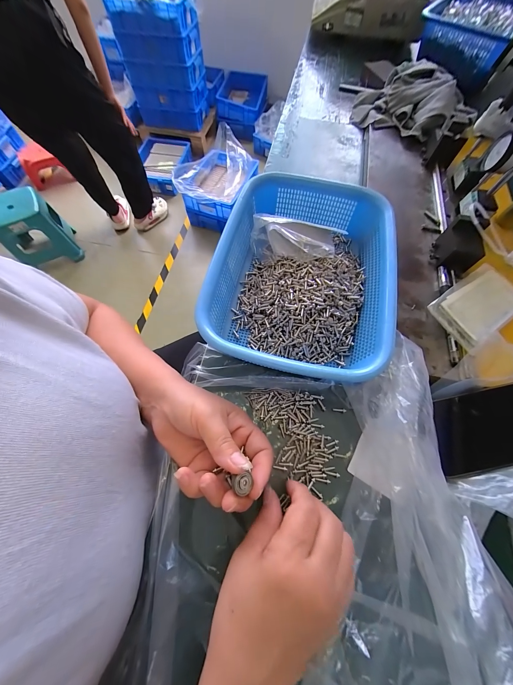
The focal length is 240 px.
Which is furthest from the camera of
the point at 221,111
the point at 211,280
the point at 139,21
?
the point at 221,111

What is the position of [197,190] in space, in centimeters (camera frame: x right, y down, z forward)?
(-31.7, -81.2, 127.8)

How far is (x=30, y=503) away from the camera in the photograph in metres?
0.140

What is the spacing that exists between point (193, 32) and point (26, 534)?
7.592ft

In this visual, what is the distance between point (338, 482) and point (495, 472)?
6.19 inches

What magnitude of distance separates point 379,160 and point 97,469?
25.03 inches

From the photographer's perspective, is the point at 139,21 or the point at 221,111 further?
the point at 221,111

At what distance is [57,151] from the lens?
0.996 meters

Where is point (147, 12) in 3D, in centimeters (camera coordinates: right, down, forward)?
(-60.4, -182.6, 132.4)

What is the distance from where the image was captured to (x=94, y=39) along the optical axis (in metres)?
0.963

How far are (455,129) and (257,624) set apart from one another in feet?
2.247

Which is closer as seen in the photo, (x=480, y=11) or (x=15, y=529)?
(x=15, y=529)

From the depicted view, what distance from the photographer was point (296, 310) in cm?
29.1

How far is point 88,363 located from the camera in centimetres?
22.0

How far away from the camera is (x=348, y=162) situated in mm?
479

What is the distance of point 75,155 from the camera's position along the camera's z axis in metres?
1.015

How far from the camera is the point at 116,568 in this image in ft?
0.560

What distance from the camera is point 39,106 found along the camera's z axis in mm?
834

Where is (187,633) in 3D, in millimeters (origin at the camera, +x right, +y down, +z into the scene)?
(-54, 225, 185)

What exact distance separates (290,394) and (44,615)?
0.774ft

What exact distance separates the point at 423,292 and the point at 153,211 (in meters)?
1.567

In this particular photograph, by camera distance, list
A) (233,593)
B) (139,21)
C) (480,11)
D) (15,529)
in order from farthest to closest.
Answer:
(139,21) → (480,11) → (233,593) → (15,529)
